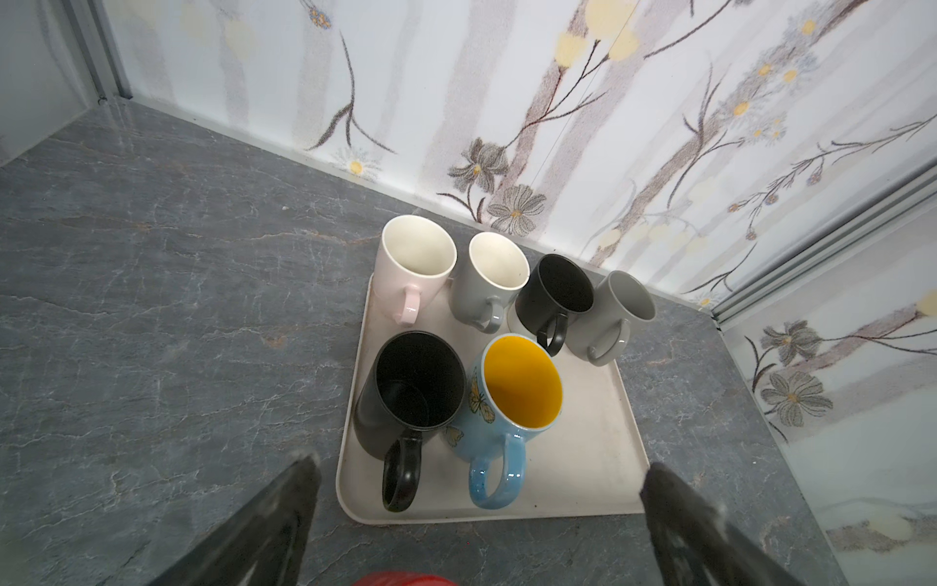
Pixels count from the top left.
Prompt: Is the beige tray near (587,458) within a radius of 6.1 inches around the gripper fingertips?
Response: nope

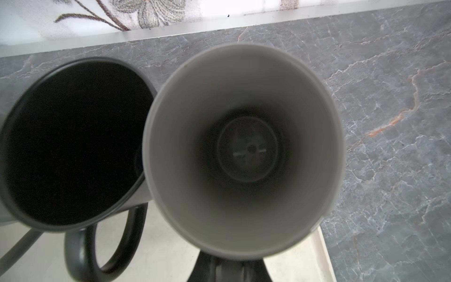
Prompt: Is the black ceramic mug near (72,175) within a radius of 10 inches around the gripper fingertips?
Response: yep

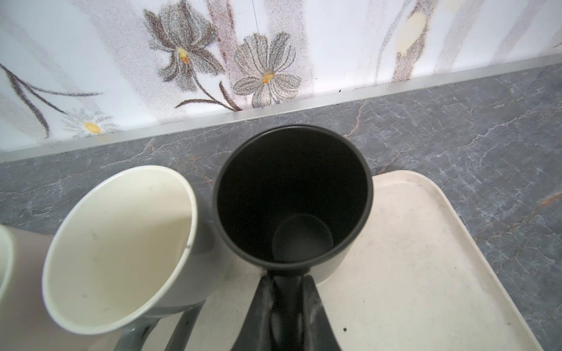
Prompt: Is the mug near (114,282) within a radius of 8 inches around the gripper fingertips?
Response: yep

